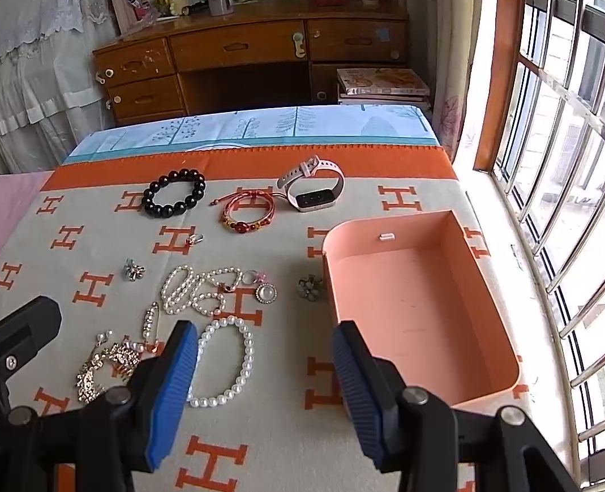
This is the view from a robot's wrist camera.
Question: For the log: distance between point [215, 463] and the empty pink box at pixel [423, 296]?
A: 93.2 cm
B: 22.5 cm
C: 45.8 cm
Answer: B: 22.5 cm

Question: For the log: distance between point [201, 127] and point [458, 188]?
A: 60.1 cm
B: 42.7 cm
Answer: B: 42.7 cm

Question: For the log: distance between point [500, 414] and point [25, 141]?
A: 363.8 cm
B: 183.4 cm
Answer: B: 183.4 cm

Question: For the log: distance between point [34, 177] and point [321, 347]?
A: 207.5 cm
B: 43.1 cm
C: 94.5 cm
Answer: C: 94.5 cm

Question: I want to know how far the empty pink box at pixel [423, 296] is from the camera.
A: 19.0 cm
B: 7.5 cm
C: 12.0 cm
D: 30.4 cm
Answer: D: 30.4 cm

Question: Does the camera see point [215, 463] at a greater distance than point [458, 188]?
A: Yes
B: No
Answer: B: No

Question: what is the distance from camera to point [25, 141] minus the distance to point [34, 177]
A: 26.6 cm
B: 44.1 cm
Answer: B: 44.1 cm

